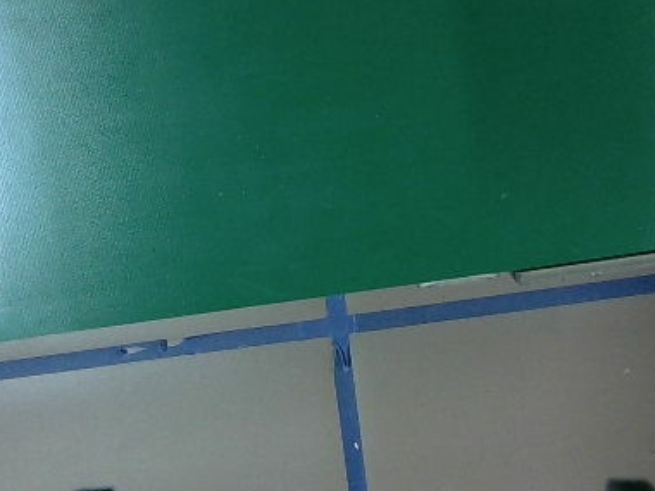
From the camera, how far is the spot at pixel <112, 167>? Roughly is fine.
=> Somewhere near 31 cm.
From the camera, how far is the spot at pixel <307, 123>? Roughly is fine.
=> Somewhere near 30 cm.
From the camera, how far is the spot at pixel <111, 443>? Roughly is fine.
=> Somewhere near 42 cm.
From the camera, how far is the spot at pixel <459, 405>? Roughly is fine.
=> Somewhere near 42 cm.
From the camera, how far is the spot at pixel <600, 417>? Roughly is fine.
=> Somewhere near 43 cm.
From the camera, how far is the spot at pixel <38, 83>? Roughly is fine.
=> Somewhere near 30 cm.
